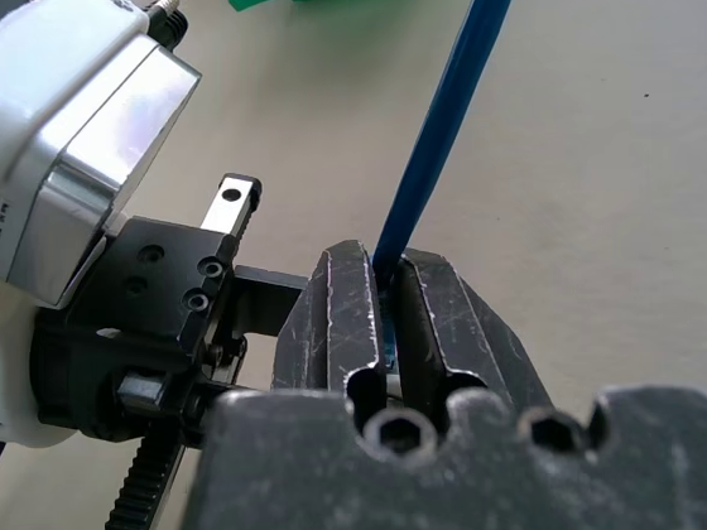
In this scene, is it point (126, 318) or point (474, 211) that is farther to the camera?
point (474, 211)

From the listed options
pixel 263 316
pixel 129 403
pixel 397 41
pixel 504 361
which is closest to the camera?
pixel 504 361

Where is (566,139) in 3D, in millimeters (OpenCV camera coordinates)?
(65, -38, 152)

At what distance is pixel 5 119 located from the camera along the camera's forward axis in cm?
6.8

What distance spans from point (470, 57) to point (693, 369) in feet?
0.297

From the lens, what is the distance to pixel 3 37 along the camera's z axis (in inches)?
2.87

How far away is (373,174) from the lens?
19.2 centimetres

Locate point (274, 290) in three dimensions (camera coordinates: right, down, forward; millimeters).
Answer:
(-20, 7, 128)

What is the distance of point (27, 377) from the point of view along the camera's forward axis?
0.105 meters

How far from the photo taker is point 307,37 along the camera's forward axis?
25.4cm

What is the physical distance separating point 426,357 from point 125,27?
0.078 m

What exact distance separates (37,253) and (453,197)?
12.4 cm

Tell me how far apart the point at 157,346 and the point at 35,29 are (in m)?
0.061

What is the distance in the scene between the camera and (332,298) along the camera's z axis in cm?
7.6

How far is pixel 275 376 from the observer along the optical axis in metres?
0.064

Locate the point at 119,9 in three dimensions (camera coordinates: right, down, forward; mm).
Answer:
(-43, -47, 88)

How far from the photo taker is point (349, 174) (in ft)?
0.653

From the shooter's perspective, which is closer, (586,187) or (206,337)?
(206,337)

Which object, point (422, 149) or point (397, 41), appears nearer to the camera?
point (422, 149)

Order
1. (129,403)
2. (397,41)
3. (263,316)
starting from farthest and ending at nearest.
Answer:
(397,41), (263,316), (129,403)

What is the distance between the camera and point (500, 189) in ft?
0.521

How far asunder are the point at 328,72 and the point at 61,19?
0.542 feet

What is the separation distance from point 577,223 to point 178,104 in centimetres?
11.0
